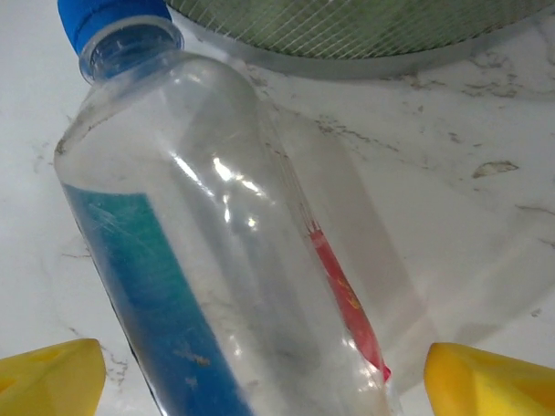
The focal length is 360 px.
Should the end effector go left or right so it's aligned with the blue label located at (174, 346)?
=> left
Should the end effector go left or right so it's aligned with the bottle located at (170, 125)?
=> left
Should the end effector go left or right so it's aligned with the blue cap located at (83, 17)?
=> left
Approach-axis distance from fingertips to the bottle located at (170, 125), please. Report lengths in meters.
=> 0.027 meters
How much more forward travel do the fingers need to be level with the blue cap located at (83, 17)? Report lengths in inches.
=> 1.6 inches
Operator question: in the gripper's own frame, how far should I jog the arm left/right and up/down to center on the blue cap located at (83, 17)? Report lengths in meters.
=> left by 0.050 meters, up by 0.082 meters
